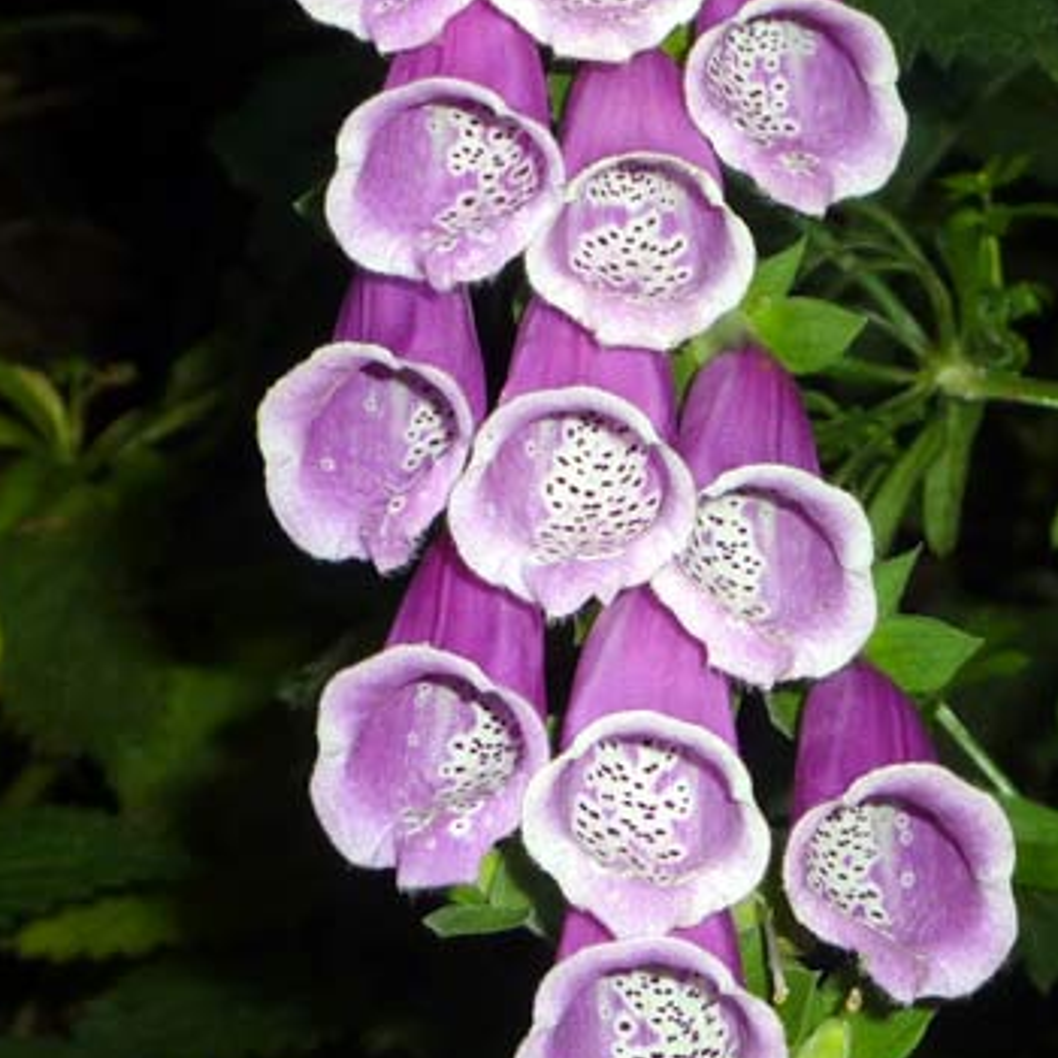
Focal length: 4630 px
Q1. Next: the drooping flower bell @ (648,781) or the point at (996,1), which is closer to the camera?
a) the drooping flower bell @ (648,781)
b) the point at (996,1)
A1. a) the drooping flower bell @ (648,781)

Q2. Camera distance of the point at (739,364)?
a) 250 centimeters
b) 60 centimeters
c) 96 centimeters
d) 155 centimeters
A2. b) 60 centimeters

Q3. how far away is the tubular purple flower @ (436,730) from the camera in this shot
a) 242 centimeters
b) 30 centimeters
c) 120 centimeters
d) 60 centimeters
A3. d) 60 centimeters

